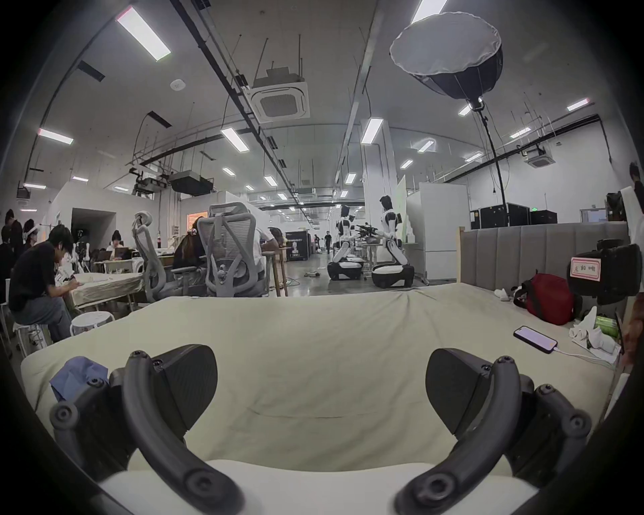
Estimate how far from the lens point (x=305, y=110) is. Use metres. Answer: 2.802 metres
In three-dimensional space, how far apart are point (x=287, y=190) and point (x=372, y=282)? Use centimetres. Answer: 592.8 centimetres
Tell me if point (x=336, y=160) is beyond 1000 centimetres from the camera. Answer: No
